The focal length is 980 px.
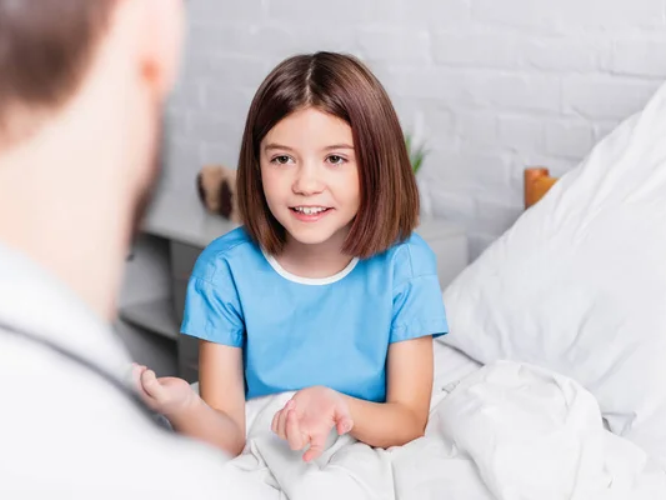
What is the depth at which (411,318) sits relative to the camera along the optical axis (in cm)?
128

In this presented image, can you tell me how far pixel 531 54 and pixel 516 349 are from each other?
2.24ft

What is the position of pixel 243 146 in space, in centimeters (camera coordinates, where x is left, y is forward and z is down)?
(11, 122, -13)

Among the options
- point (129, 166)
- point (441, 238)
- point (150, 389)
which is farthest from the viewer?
point (441, 238)

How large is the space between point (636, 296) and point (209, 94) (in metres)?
1.53

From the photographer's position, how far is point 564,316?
137 centimetres

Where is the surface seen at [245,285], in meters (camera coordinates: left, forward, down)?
(0.11, 1.27, 0.05)

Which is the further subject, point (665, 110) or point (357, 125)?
point (665, 110)

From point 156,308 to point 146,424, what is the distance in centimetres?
195

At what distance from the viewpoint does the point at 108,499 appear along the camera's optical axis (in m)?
0.20

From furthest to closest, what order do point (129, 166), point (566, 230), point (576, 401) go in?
point (566, 230) > point (576, 401) > point (129, 166)

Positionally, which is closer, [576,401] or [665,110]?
[576,401]

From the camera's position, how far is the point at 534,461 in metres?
1.01

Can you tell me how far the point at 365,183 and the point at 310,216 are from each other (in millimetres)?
84

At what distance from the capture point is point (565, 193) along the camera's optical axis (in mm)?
1513

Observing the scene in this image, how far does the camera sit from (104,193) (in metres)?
0.21

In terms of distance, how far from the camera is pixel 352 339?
128cm

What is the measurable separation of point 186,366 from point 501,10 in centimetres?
100

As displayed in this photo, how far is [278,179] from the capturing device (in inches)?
44.5

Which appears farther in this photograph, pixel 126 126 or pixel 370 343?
pixel 370 343

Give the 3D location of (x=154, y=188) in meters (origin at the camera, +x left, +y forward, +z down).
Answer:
(0.04, 0.21, -0.01)

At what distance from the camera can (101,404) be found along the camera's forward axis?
0.21 metres

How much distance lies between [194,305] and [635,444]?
1.90 ft
